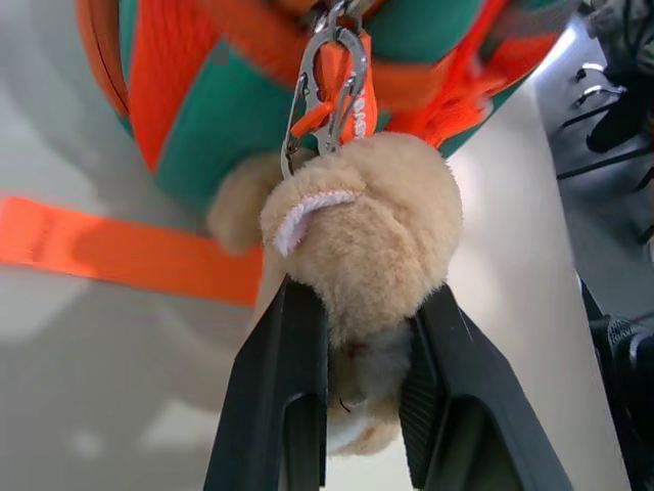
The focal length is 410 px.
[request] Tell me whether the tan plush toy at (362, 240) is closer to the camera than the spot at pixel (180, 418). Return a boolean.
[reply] true
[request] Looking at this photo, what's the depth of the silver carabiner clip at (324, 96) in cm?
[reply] roughly 8.4 centimetres
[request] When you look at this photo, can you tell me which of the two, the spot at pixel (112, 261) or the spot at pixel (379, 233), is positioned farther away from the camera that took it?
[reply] the spot at pixel (112, 261)
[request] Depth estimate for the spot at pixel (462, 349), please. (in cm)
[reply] roughly 6.4 centimetres
